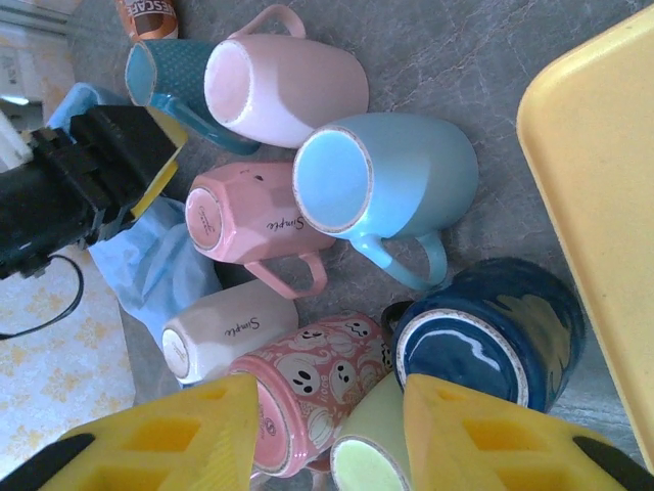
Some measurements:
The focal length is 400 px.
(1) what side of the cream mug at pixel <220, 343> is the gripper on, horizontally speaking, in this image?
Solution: right
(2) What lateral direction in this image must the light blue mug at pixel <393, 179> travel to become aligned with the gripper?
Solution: left
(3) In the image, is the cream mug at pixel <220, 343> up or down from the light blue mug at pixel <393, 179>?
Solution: down
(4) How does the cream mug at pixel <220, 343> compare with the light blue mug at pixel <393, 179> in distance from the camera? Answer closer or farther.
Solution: farther
